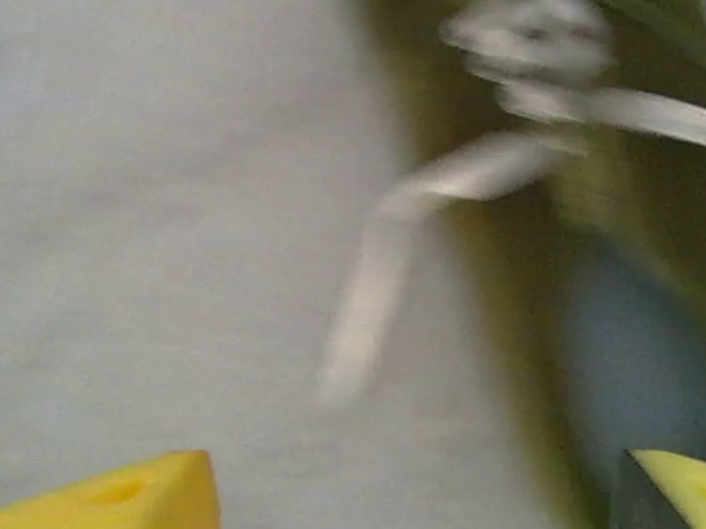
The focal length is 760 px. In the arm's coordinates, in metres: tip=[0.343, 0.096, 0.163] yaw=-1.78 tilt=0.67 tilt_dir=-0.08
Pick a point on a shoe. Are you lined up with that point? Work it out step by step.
Shoe: at (536, 16)
Going straight down, the gripper lands at: (464, 410)
Offset right in the picture ≈ 0.023 m
Offset up in the picture ≈ 0.104 m
Picture right, in the arm's axes = (cos(yaw), sin(yaw)) = (cos(-1.78), sin(-1.78)) = (-0.208, -0.978)
Picture up, in the arm's axes = (-sin(yaw), cos(yaw)) = (0.978, -0.208)
Move = offset right × picture right + offset up × picture up = 0.023 × (-0.208, -0.978) + 0.104 × (0.978, -0.208) = (0.097, -0.044) m
New position = tip + move = (0.343, 0.096) + (0.097, -0.044) = (0.440, 0.052) m
Distance to move = √(0.097² + (-0.044)²) = 0.107 m
Lined up (within 0.02 m)? 0.107 ≥ 0.02, so no
